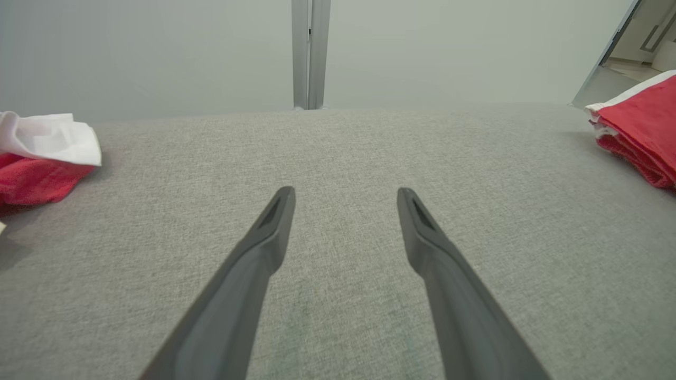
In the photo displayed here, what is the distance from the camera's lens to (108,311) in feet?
0.389

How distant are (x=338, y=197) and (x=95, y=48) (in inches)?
22.39

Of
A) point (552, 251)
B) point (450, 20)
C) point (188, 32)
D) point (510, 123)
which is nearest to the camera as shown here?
point (552, 251)

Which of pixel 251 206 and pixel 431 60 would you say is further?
pixel 431 60

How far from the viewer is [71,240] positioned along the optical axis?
0.476 feet

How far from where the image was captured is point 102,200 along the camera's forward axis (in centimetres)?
17.2

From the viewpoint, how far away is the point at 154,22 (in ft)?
1.486

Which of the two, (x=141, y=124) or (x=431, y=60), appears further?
(x=431, y=60)

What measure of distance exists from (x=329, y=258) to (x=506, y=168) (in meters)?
0.207

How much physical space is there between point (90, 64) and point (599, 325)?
754 mm

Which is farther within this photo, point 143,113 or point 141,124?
point 143,113

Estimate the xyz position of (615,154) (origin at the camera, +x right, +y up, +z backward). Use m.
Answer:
(0.354, 0.033, -0.314)

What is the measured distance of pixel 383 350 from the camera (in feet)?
0.392

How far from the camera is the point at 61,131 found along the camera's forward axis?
0.179 metres

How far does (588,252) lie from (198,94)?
0.654 meters

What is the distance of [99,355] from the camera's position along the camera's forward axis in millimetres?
105

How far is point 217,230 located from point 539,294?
20.0cm

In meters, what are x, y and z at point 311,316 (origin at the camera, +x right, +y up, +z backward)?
(-0.013, -0.068, -0.127)

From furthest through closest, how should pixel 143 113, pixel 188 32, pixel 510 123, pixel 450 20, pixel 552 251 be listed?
pixel 450 20 > pixel 143 113 > pixel 188 32 > pixel 510 123 > pixel 552 251

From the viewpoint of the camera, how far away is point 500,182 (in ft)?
0.763

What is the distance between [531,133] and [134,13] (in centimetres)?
66.6

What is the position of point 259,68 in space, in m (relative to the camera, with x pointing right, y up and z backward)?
(-0.172, 0.243, -0.556)

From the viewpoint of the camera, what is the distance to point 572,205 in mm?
218
